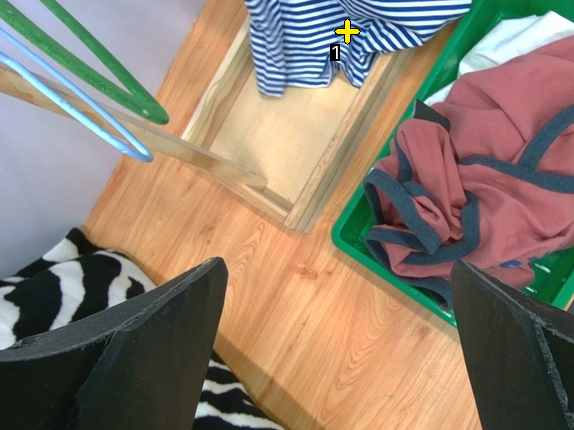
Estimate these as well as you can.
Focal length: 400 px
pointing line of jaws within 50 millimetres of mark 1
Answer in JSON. {"estimate": false}
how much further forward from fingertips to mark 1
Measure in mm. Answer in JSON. {"estimate_mm": 418}
